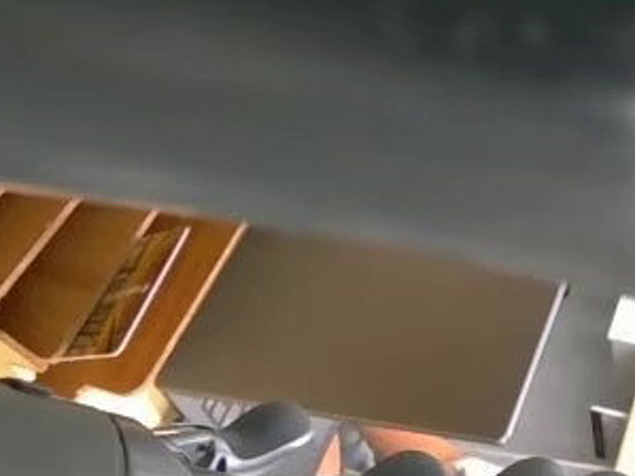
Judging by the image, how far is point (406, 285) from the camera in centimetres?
50.3

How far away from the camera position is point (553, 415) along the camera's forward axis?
2662mm

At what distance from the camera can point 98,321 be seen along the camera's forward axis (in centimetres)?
33.6

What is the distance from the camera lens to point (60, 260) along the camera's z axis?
36.1 centimetres

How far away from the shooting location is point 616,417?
8.656 ft

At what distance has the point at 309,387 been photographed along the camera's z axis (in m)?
0.492

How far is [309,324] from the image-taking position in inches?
20.70

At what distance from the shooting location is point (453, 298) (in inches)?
18.83
